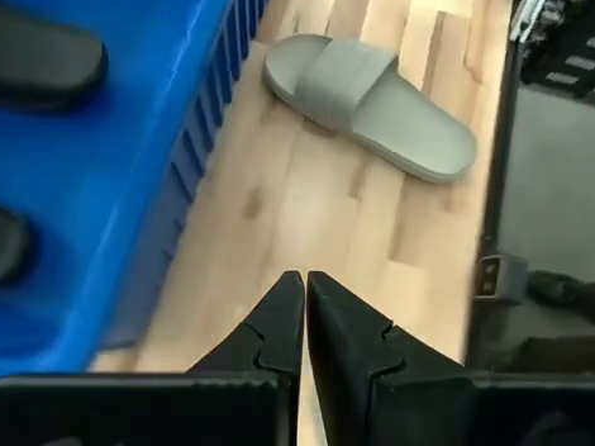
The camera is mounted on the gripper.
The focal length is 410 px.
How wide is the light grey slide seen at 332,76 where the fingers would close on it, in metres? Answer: 0.097 metres, roughly.
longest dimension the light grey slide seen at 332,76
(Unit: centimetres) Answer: close to 25.4 centimetres
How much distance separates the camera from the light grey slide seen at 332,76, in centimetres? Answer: 43.1 centimetres or so.
